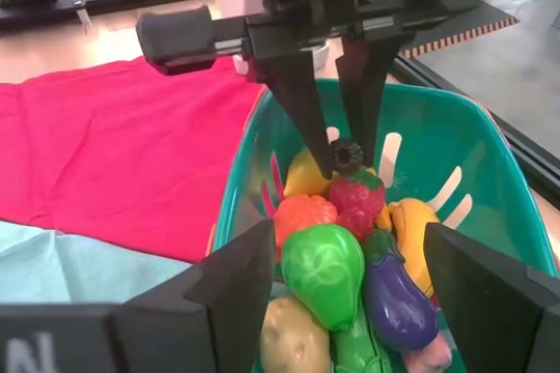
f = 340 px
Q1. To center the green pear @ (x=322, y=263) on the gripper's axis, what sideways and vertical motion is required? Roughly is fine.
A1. 1 cm to the left, 5 cm down

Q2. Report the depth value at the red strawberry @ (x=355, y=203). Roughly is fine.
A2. about 25 cm

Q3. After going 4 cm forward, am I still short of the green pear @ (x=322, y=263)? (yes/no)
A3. yes

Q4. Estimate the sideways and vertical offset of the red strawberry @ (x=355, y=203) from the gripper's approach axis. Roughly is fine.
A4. 1 cm to the right, 4 cm down

